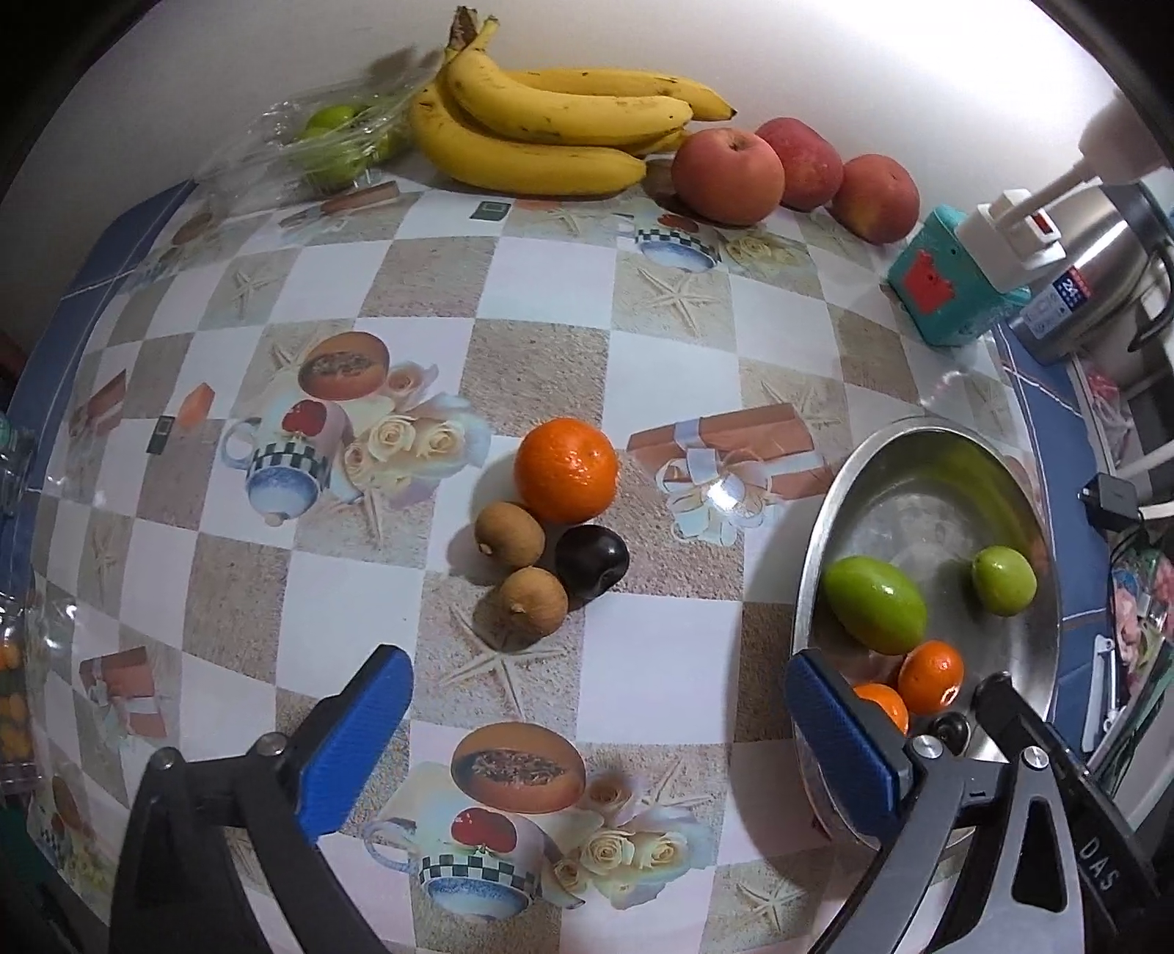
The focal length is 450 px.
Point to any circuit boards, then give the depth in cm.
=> I can't spot any circuit boards.
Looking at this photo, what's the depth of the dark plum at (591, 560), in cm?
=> Depth: 16.2 centimetres.
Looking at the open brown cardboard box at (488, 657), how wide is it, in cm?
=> I don't see any open brown cardboard box in this image.
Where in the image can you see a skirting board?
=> I don't see the skirting board anywhere in the frame.
